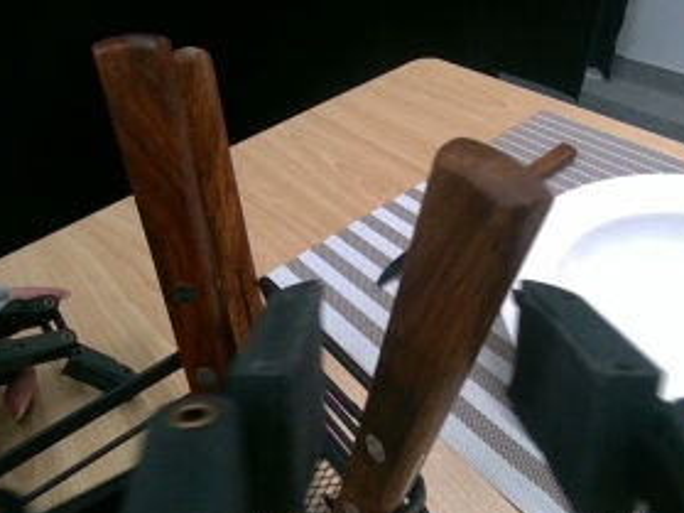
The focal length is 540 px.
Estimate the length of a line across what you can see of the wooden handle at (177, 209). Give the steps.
True span ≈ 1.5 cm
Opposite edges: (143, 219), (202, 202)
Apparent span = sqrt((202 - 143)^2 + (219 - 202)^2) = 61 px
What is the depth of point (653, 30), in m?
1.615
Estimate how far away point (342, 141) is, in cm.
49.3
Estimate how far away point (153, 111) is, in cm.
12.1
